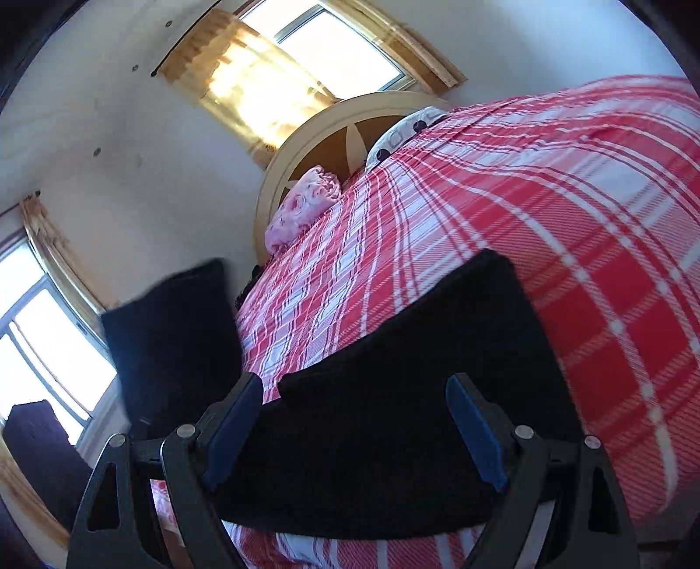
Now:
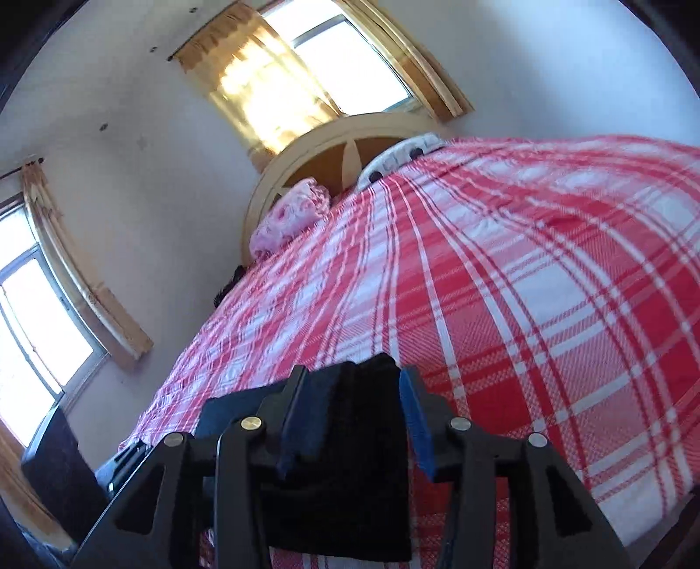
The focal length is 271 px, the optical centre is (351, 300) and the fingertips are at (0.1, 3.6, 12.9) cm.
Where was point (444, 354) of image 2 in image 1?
[549, 246]
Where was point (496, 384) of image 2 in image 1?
[612, 259]
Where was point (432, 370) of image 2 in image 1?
[545, 263]
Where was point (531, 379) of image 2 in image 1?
[639, 249]
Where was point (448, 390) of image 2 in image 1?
[569, 276]
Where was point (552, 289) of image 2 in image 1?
[621, 177]
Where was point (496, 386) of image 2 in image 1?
[613, 260]
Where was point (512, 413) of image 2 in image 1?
[638, 280]
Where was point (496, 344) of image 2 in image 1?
[595, 226]
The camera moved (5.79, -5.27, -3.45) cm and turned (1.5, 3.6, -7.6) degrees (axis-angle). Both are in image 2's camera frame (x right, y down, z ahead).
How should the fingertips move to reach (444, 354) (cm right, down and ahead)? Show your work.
Same point in image 1: (549, 246)
Lens distortion: too large to triangulate
Depth ≈ 18.2 cm
Right of the camera ≈ 6.6 cm
Down from the camera ≈ 3.8 cm
From the fingertips = (right, down, depth) - fingertips = (6.6, 3.8, 18.2) - (0.1, 3.6, 12.9) = (6.5, 0.2, 5.3) cm
Is that point where the fingertips would close? no
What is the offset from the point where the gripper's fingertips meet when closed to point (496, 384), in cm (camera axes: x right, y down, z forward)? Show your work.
Same point in image 1: (612, 259)
Lens distortion: too large to triangulate
Depth ≈ 13.9 cm
Right of the camera ≈ 8.6 cm
Down from the camera ≈ 5.0 cm
From the fingertips = (right, down, depth) - fingertips = (8.6, 5.0, 13.9) - (0.1, 3.6, 12.9) = (8.5, 1.4, 1.0) cm
Is that point where the fingertips would close? no
